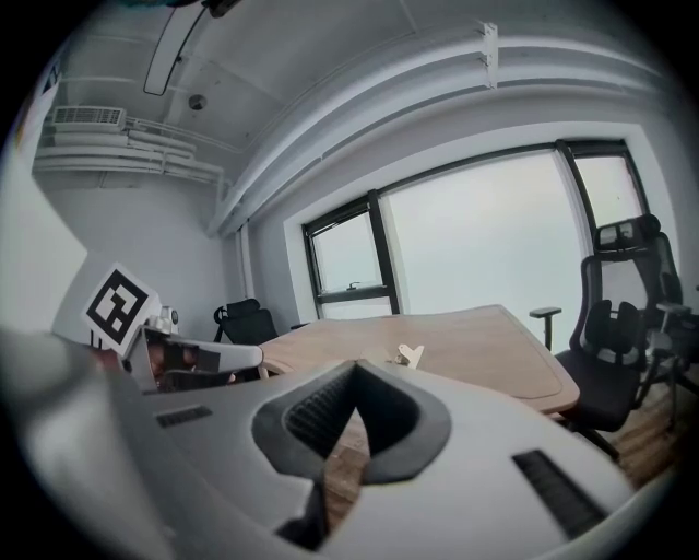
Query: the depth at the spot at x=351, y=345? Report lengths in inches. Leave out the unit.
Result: 29.4
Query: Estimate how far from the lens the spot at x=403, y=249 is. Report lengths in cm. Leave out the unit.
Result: 139.4
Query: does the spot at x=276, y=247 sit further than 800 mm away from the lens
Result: yes
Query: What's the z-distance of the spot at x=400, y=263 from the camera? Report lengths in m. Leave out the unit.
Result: 1.420
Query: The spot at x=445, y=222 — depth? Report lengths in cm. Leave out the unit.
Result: 118.5
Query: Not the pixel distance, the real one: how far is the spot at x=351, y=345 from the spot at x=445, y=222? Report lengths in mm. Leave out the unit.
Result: 1149
